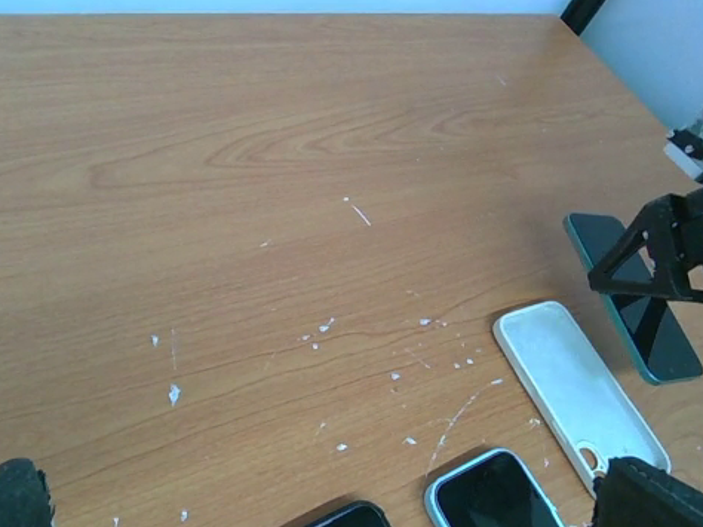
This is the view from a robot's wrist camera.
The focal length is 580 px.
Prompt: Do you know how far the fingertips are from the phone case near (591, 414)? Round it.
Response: 40cm

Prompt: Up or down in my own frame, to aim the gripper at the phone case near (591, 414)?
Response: down

